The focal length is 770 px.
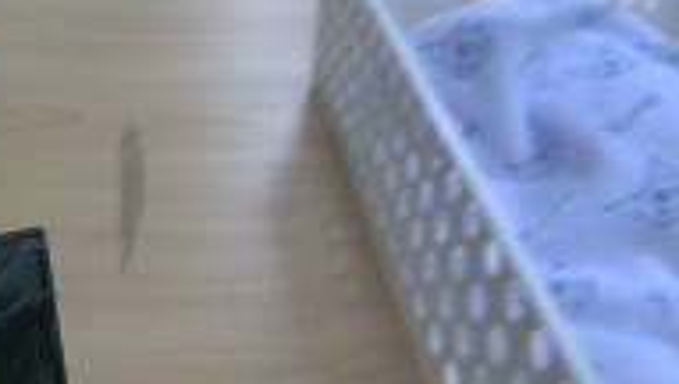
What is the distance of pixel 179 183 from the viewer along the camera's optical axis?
0.308 meters

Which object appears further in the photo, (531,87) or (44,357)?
(531,87)

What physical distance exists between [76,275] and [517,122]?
0.175 m

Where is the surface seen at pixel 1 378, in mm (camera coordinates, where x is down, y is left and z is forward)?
(18, 33, 75)

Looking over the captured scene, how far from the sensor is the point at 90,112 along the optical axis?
336 mm

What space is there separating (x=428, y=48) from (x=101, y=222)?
0.470ft

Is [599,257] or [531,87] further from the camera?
[531,87]

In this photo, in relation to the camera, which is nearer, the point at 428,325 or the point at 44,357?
the point at 44,357

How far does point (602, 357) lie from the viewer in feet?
0.734

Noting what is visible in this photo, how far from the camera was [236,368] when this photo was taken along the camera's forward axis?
238mm

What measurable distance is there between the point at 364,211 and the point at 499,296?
11.9cm

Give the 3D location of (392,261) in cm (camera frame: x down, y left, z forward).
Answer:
(2.4, -1.9, 26.8)

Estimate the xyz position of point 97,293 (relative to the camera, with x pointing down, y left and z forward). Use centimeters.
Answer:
(3.4, 7.9, 25.4)

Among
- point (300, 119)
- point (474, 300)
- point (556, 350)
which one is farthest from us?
point (300, 119)

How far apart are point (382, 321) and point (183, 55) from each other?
0.191 metres

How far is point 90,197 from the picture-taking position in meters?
0.293

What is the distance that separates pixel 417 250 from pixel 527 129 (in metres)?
0.095

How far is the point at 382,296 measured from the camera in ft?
0.901

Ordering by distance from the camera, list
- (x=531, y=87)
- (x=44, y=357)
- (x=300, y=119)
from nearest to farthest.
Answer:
1. (x=44, y=357)
2. (x=531, y=87)
3. (x=300, y=119)

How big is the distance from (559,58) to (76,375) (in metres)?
0.226

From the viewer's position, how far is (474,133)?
30.8cm

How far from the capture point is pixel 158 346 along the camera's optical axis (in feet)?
0.789

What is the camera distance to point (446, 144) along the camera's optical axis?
0.684ft
